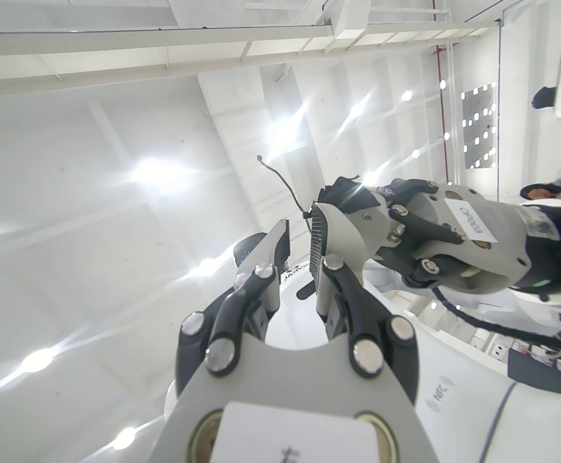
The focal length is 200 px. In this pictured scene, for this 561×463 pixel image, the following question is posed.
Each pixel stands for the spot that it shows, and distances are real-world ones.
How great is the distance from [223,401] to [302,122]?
10.513 feet

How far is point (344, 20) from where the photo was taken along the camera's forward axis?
2.094 meters

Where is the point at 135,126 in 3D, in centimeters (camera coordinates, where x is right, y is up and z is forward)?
(-169.5, 93.9, 204.8)

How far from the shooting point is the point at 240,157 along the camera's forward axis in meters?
2.392

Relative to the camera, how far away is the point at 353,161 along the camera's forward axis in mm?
3543

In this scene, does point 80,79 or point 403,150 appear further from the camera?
point 403,150

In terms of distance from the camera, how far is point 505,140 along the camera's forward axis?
15.310 feet

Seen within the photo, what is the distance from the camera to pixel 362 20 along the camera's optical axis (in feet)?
7.032

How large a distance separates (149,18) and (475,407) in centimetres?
324.6

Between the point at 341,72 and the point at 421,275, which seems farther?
the point at 341,72

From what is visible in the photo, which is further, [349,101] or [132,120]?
[349,101]

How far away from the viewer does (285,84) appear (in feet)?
9.152

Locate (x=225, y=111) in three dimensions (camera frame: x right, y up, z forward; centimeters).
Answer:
(-84.1, 122.5, 226.3)

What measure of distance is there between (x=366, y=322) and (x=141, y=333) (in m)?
3.112

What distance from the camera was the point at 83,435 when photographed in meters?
2.019

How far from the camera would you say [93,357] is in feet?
6.631

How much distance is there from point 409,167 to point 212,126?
4.097 meters
